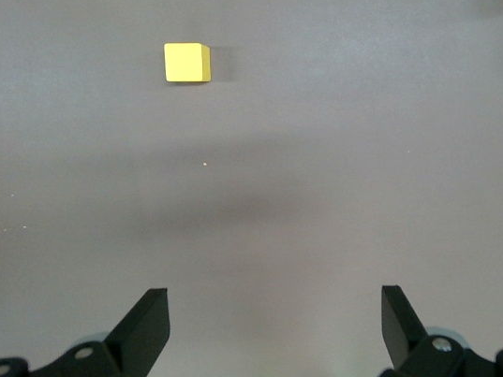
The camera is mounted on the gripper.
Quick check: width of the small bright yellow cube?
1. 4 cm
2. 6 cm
2
